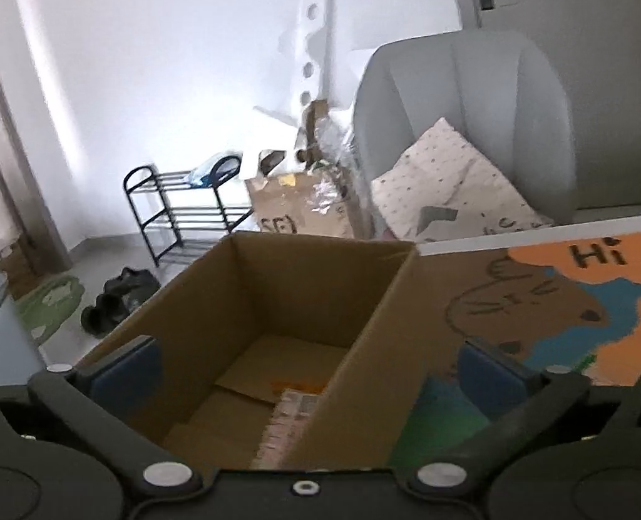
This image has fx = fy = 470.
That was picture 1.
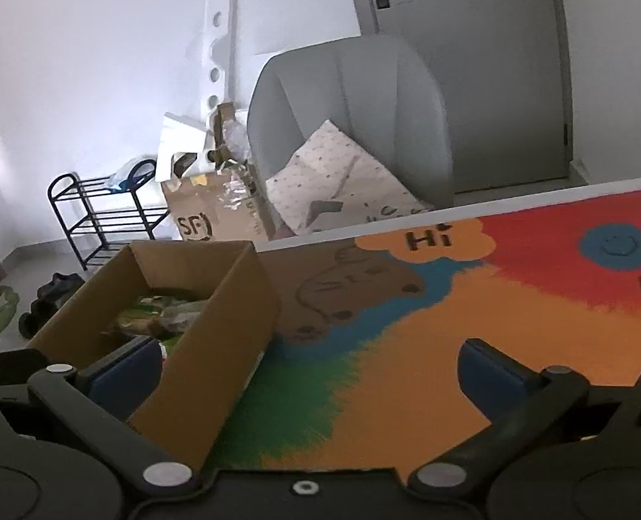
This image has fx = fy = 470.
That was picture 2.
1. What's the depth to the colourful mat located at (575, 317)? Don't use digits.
thirty-seven centimetres
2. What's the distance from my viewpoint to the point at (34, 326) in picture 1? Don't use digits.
two hundred one centimetres
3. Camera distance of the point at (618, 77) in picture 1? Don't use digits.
one hundred forty-seven centimetres
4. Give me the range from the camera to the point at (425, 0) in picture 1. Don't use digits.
one hundred fifty-four centimetres
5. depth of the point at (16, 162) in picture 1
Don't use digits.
two hundred twenty-three centimetres
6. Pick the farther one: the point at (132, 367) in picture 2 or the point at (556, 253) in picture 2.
the point at (556, 253) in picture 2
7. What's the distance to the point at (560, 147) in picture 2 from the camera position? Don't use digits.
one hundred eighty-nine centimetres
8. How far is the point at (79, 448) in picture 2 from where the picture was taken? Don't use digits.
seven centimetres
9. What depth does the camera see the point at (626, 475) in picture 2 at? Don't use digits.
five centimetres
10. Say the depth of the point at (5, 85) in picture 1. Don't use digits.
two hundred six centimetres
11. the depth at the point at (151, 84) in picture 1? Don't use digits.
two hundred two centimetres
